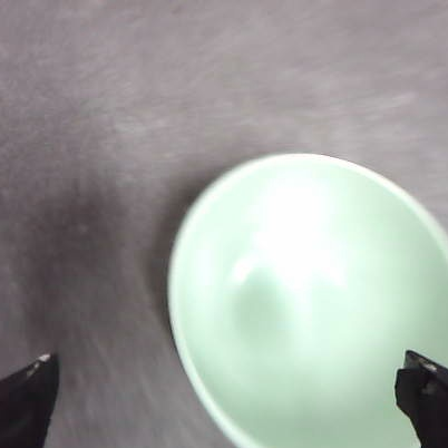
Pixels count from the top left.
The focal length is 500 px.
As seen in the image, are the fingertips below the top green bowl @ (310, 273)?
Yes.

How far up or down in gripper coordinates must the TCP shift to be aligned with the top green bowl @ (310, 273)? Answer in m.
Shift 0.025 m down.

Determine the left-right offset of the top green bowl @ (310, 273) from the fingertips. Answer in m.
Around 0.042 m right.

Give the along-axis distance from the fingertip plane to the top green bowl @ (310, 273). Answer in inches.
Looks like 5.4 in.

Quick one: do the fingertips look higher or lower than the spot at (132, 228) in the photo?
In the photo, the fingertips appear lower than the spot at (132, 228).

